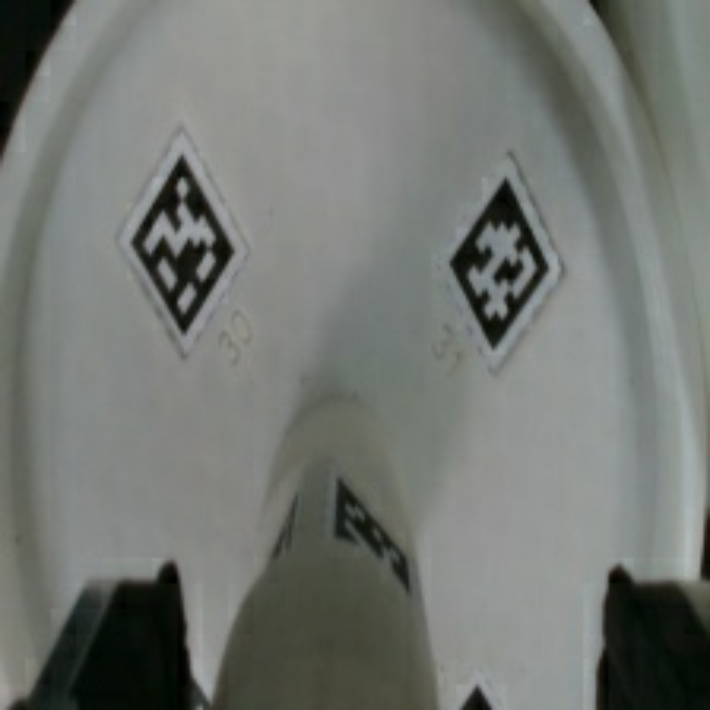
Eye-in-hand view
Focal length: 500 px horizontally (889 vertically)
Input: Less than 28 centimeters from the camera: is that where the spot at (x=147, y=426) is?
Output: Yes
Input: What is the depth value of the disc located at (x=350, y=191) (centimetres)? A rough figure will do. Just the number.
Output: 14
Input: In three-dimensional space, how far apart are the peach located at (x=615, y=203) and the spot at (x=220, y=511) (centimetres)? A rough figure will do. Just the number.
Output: No peach in view
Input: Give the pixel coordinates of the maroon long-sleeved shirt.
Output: Not visible
